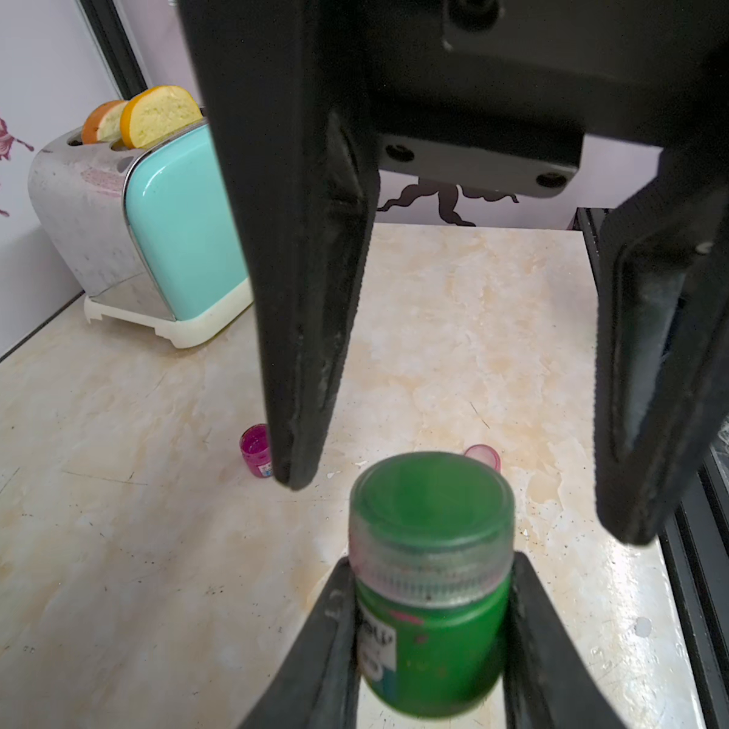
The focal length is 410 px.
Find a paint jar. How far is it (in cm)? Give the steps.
Pixel: (430, 520)
Opposite edges: (356, 585), (508, 585)
Span in pixels = 508 - 356 = 152 px
Actual span ~ 2.8 cm
Distance from the camera = focal length * actual span / span in pixels = 410 * 2.8 / 152 = 7.6 cm
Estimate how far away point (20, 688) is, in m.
0.26
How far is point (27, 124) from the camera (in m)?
0.53
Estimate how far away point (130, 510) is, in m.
0.34
